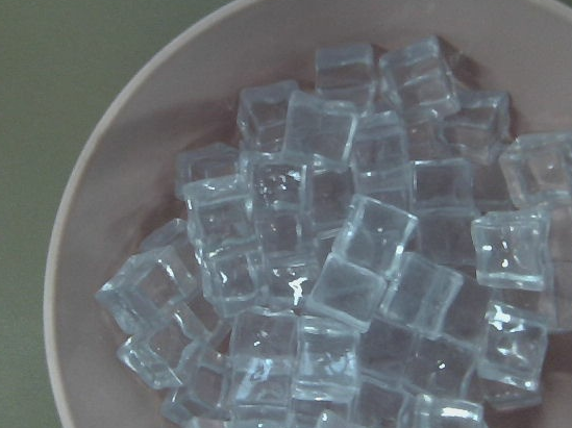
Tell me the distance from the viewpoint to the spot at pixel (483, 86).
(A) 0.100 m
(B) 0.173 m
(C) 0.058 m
(B)
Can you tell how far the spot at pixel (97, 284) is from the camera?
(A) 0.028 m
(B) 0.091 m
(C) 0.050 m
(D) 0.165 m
(D)
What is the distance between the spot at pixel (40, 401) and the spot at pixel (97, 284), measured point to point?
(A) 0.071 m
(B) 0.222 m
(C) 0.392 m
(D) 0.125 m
(D)
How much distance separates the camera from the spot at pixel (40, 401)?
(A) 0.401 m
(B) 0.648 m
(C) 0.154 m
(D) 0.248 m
(D)
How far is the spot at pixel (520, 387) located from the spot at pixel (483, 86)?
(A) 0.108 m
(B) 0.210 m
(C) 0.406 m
(A)
